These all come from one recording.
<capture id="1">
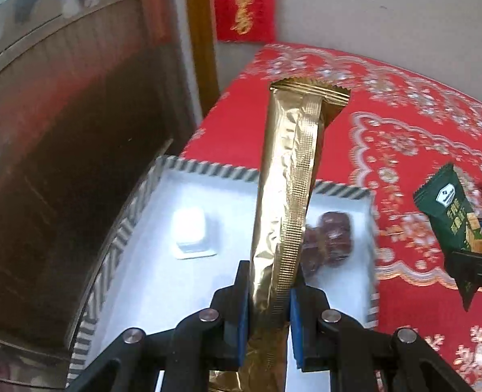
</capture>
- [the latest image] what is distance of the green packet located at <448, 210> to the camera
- 11 cm
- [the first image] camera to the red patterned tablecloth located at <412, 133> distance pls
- 33 cm
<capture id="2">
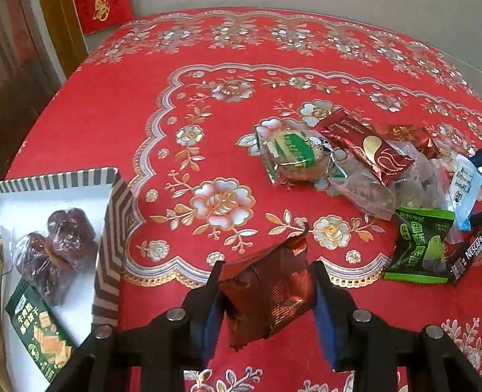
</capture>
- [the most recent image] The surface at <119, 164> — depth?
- 22 cm
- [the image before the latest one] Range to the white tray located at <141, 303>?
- 20 cm
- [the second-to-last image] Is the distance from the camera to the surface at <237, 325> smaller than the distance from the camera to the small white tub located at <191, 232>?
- Yes
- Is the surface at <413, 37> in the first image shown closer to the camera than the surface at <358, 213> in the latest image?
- No
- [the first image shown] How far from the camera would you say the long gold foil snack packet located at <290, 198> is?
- 10 cm
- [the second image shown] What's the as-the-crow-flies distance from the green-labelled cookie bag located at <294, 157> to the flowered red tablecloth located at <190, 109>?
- 14 cm
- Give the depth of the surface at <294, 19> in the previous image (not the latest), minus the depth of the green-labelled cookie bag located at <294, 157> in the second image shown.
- 34 cm
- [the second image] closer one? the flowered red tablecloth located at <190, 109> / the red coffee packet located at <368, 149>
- The red coffee packet
